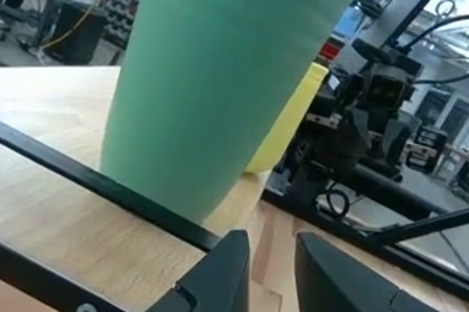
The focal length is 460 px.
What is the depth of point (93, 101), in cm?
35.1
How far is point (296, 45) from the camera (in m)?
0.180
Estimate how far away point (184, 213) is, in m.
0.218
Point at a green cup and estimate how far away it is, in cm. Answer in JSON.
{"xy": [245, 0], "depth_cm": 16.4}
